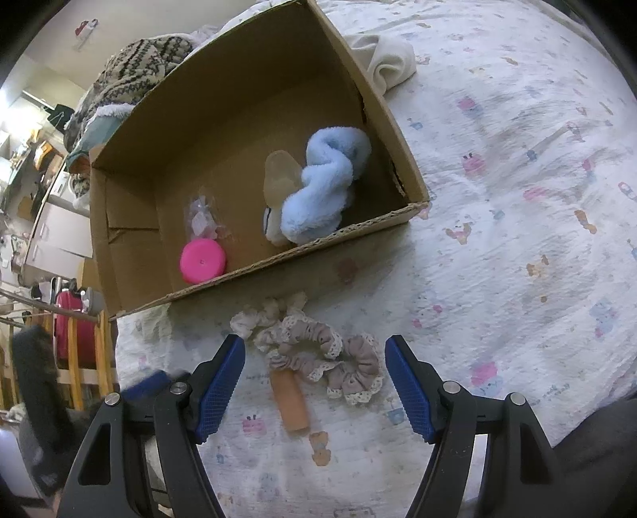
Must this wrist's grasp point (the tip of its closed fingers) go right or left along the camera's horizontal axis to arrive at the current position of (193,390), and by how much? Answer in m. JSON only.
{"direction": "left", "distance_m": 0.045}

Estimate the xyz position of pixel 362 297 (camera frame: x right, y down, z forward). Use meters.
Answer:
(0.032, 0.015, 0.167)

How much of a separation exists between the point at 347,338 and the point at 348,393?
0.126 feet

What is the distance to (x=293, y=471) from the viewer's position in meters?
0.14

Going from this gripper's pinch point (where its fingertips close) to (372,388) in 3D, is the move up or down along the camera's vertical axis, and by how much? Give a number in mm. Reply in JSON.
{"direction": "down", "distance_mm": 35}

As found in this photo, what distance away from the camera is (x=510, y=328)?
4.57 inches

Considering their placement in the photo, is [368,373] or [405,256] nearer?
[368,373]

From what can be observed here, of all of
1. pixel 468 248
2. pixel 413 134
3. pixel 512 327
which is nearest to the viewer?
pixel 512 327

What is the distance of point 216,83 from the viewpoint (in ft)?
0.52

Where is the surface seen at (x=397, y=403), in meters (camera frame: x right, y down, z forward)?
(0.051, 0.081, 0.135)

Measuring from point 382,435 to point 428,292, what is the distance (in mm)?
98

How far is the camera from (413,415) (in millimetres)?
75

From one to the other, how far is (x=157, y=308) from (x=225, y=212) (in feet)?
0.49

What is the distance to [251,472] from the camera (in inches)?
6.09

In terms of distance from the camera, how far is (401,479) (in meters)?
0.11

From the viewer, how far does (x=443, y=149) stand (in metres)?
0.17

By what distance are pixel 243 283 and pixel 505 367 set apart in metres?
0.22

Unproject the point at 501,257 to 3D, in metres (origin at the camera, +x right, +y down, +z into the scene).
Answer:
(0.122, -0.012, 0.127)

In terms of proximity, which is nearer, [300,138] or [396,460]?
[396,460]

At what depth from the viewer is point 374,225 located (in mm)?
113

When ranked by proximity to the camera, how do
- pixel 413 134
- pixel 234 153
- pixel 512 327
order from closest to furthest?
pixel 512 327
pixel 413 134
pixel 234 153

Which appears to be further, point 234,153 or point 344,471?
point 234,153

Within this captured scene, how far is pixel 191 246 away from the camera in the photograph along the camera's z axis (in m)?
0.21

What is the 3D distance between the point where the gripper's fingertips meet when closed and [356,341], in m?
0.03

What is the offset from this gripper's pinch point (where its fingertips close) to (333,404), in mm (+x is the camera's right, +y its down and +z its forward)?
(11, 55, 29)

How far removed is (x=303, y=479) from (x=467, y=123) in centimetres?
33.4

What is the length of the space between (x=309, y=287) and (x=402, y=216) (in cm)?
9.7
